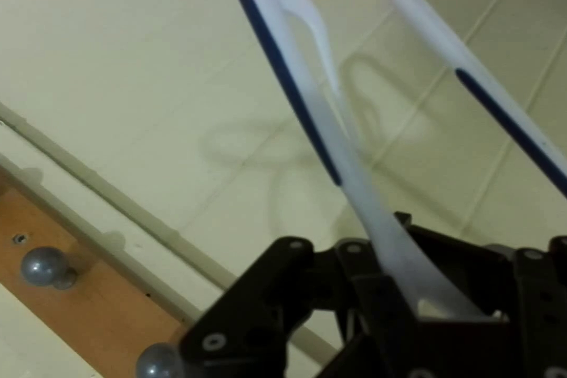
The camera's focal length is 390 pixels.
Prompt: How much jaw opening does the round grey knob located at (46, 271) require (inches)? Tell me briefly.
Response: Around 0.8 inches across.

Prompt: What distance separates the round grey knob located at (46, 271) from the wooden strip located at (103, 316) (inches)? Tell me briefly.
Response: Around 1.4 inches, point to point.

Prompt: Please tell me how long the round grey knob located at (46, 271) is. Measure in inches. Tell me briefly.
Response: Roughly 1.1 inches.

